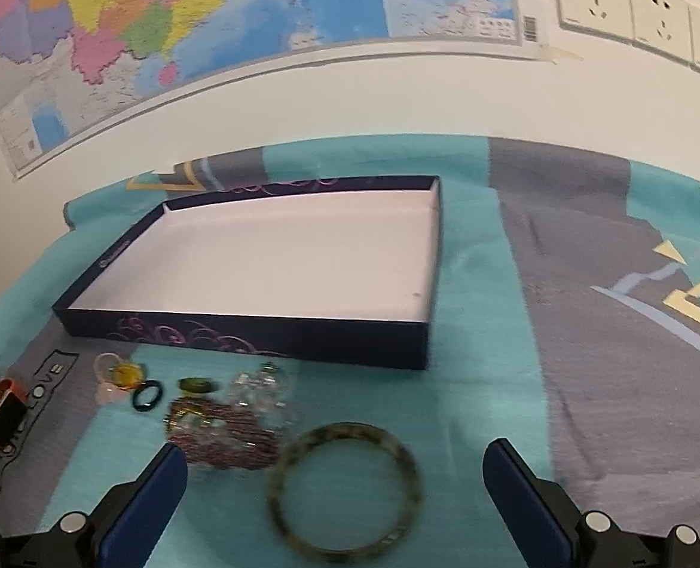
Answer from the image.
So how far away from us is the empty navy box near x=271, y=338 in this picture?
The depth is 0.186 m.

Check: point x=113, y=282 nearer than 0.58 m to camera? Answer yes or no.
yes

Say the depth of point x=323, y=484.
That's 0.134 m.

Looking at this photo, would you say point x=446, y=146 is nearer to the camera than point x=514, y=483? Answer yes or no.
no

please estimate depth for point x=416, y=550
About 0.106 m from the camera.

the depth at point x=375, y=556?
Approximately 0.107 m.

Work out how far point x=280, y=174 is from the camera's viewpoint.
0.419 m from the camera.

